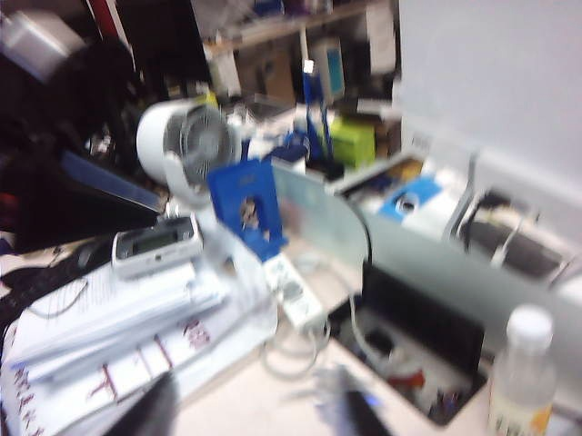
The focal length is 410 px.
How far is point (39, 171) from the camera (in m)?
0.236
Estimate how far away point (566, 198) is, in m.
0.585
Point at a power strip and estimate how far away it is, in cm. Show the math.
Position in the image: (300, 303)
Edge pixels: (279, 304), (307, 286)
Size in the image = √((307 − 279)² + (304 − 286)²) = 33 px
Real size ≈ 5.9 cm
Depth = focal length × real size / size in the image = 410 × 5.9 / 33 = 73.3 cm
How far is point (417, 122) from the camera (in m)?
0.851
